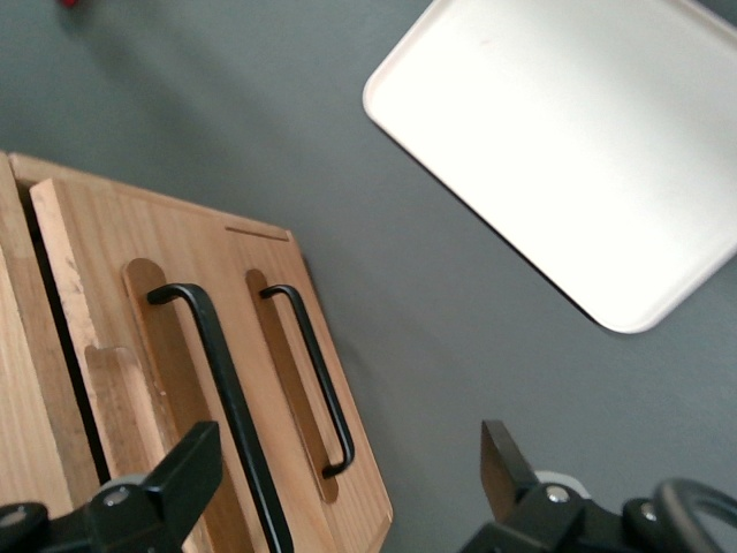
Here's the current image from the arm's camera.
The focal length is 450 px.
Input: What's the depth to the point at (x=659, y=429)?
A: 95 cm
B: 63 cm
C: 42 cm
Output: C
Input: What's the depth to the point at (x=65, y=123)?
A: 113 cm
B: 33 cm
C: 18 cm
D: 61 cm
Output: D
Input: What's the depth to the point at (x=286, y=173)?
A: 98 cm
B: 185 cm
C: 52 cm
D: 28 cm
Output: C
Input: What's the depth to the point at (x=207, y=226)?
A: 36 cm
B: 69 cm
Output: A
